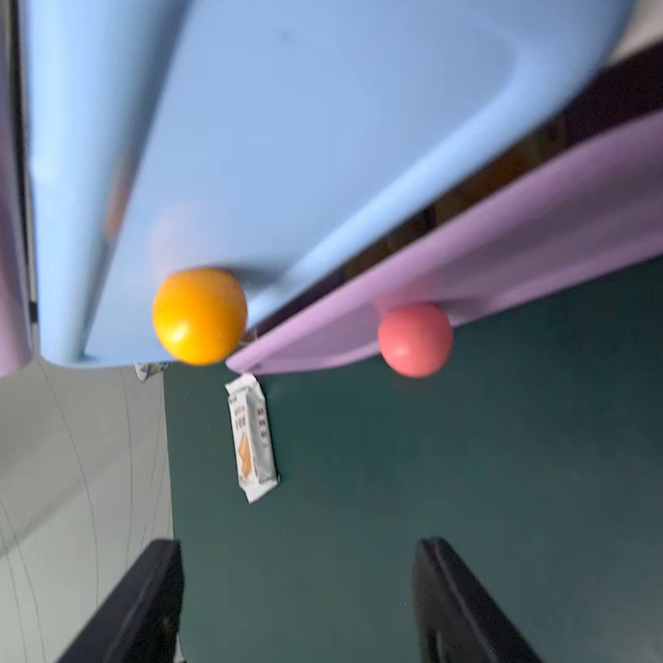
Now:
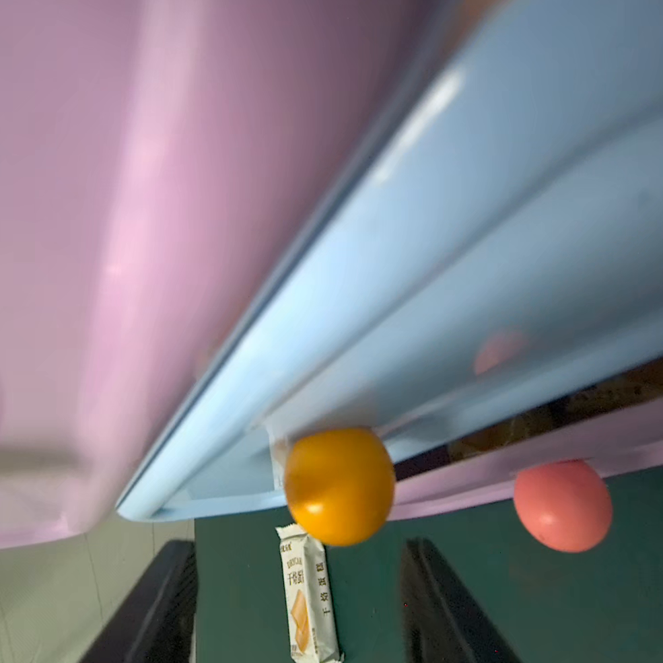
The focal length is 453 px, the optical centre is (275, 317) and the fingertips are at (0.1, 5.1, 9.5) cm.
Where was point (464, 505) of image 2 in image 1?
[361, 356]
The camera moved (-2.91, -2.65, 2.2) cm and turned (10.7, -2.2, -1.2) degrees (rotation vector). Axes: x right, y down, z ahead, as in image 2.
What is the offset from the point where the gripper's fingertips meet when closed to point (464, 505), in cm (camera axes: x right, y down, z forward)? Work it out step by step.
In image 1: (361, 356)
Lens distortion: small, but non-square pixels can throw off triangulation
Estimated depth ≈ 19.7 cm
Right of the camera ≈ 8.2 cm
Down from the camera ≈ 7.6 cm
From the fingertips = (right, down, depth) - fingertips = (8.2, 7.6, 19.7) - (0.1, 5.1, 9.5) = (8.1, 2.5, 10.2) cm
Is that point where the fingertips would close? no
